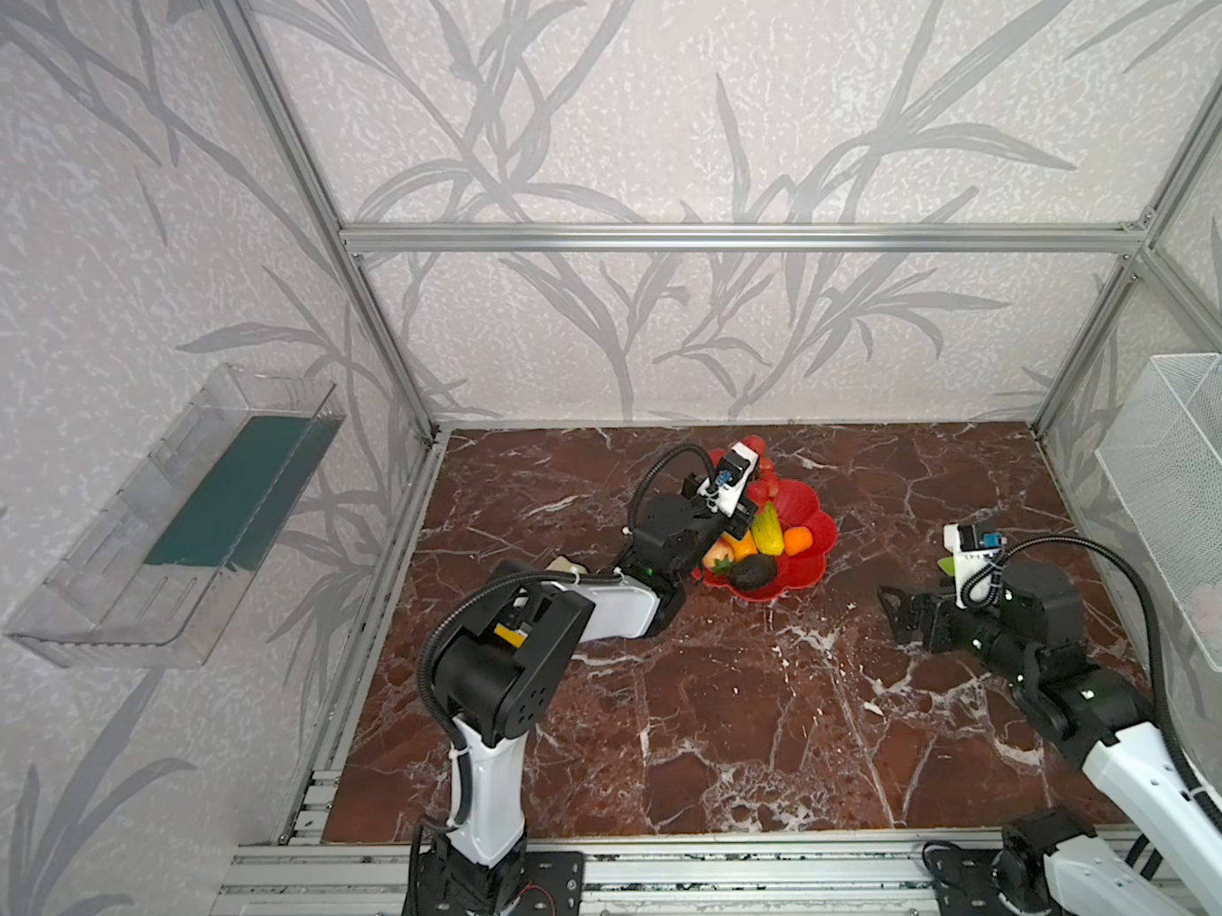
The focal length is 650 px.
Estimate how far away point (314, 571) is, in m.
0.937
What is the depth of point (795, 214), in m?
0.962
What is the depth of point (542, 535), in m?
1.080
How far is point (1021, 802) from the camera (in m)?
0.819
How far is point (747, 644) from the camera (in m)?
0.954
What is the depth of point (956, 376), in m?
1.209
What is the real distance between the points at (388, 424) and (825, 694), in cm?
87.0
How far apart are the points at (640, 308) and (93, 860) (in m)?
0.928
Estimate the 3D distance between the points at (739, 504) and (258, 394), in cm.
60.9
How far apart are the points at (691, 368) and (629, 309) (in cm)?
16.4
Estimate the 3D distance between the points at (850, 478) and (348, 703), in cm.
86.5
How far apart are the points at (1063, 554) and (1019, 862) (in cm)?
55.5
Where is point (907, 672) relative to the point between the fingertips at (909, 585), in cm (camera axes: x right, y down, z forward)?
3.6, 14.5, 12.4
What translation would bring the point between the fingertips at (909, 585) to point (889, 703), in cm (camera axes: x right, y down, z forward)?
0.1, 17.9, 9.4
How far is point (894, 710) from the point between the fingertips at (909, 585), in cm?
20.9
